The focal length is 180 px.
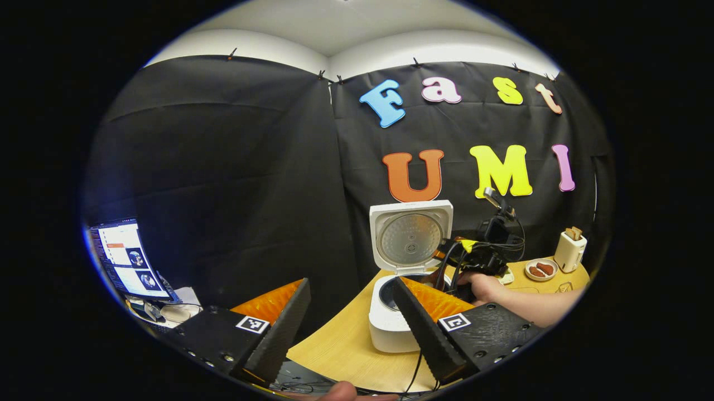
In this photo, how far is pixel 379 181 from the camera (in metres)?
0.918

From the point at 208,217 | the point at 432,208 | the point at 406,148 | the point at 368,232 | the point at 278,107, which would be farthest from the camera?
the point at 368,232

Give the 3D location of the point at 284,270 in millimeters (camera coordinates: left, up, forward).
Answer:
(329, -355, 713)

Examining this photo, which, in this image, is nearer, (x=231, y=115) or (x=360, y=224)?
(x=231, y=115)

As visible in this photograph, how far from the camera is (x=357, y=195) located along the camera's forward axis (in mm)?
967

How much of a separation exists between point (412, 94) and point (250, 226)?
1094mm

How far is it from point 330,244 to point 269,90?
95.0cm

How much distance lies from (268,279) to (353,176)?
73.5 centimetres

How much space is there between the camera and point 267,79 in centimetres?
58.7

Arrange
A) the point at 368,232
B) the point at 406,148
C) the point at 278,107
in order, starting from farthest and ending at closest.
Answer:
1. the point at 368,232
2. the point at 406,148
3. the point at 278,107

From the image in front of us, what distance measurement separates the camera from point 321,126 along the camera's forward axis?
2.878 feet

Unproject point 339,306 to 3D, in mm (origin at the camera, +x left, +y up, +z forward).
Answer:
(99, -723, 915)

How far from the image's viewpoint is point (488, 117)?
0.607 metres

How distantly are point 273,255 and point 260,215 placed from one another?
20.7cm

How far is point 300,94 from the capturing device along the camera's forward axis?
759mm

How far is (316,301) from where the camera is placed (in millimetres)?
803

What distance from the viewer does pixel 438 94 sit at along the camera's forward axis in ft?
2.357

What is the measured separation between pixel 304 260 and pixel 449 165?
86.4 centimetres

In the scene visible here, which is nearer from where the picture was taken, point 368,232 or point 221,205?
point 221,205

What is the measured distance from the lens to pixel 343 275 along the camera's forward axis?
37.42 inches

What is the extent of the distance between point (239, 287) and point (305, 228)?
451 mm

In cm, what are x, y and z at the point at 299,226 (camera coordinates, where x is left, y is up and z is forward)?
(26.2, -12.7, 78.5)

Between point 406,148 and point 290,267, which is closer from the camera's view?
point 290,267
